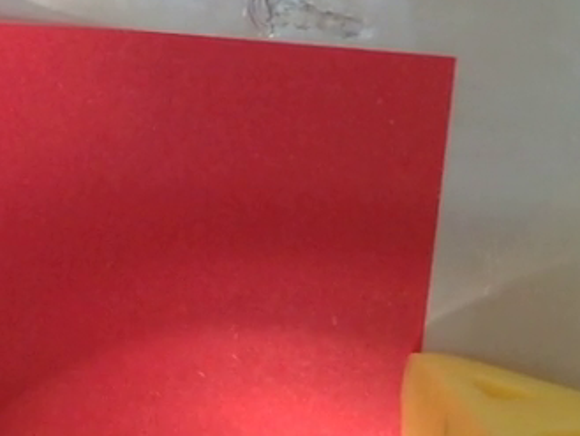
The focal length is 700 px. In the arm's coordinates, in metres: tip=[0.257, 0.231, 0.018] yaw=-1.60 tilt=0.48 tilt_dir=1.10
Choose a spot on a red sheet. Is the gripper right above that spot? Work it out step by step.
Red sheet: pixel (173, 232)
Spot straight below the gripper: (208, 370)
Offset right in the image ≈ -0.006 m
Offset up in the image ≈ 0.020 m
Image right, in the arm's axes = (cos(yaw), sin(yaw)) = (cos(-1.60), sin(-1.60)) = (-0.029, -1.000)
Image up, in the arm's axes = (-sin(yaw), cos(yaw)) = (1.000, -0.029)
Move = offset right * image right + offset up * image up = -0.006 * (-0.029, -1.000) + 0.020 * (1.000, -0.029) = (0.020, 0.005) m
New position = tip + move = (0.257, 0.231) + (0.020, 0.005) = (0.277, 0.236) m
Length of the move = sqrt(0.020^2 + 0.005^2) = 0.021 m
Lined up (within 0.02 m)? 0.021 >= 0.02, so no
